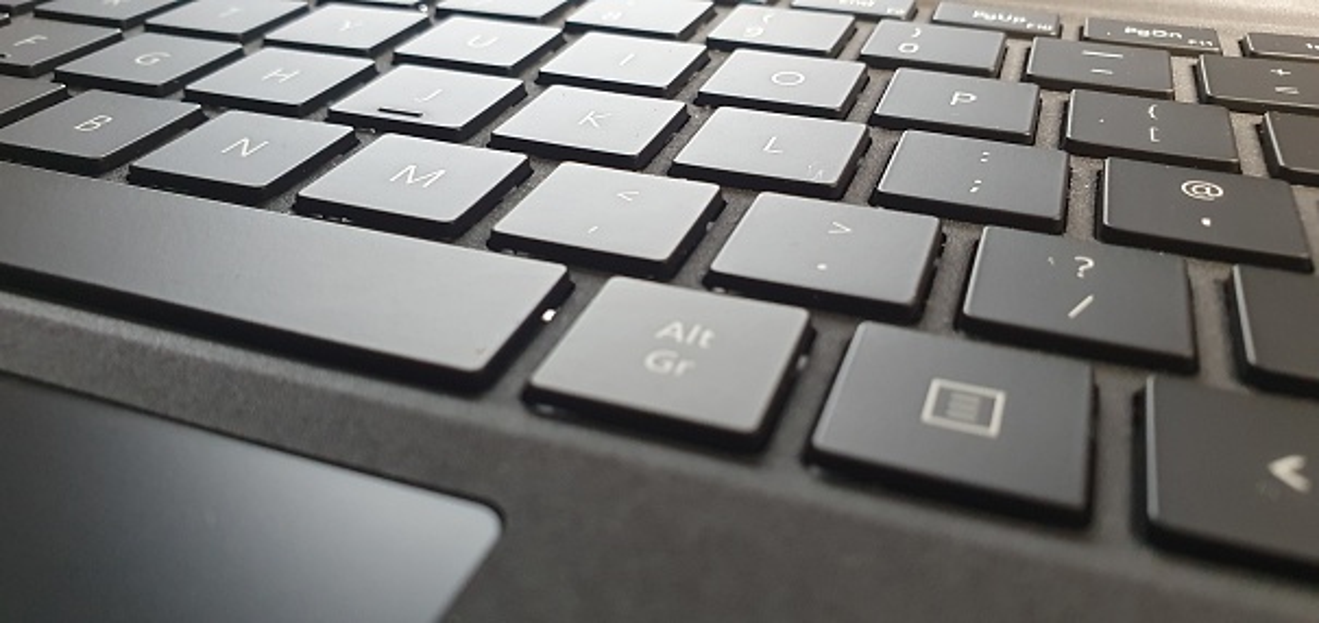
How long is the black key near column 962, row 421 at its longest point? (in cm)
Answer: 1.5 centimeters.
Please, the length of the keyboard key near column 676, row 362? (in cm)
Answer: 1.5 centimeters.
